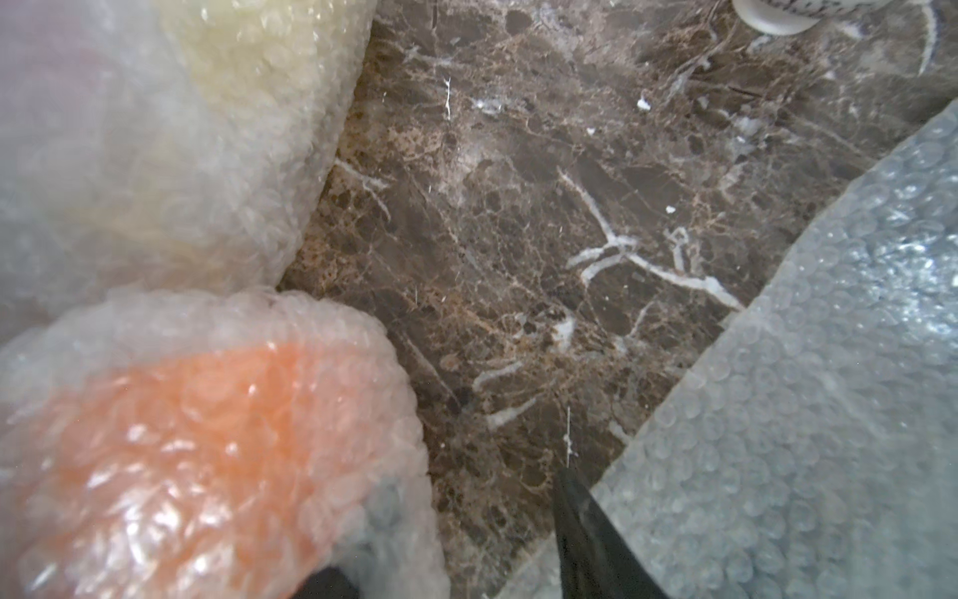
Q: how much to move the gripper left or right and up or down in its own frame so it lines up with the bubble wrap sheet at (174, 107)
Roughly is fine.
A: left by 4 in, up by 4 in
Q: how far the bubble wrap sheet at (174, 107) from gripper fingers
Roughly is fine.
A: 5 in
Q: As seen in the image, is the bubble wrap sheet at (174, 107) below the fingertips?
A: no
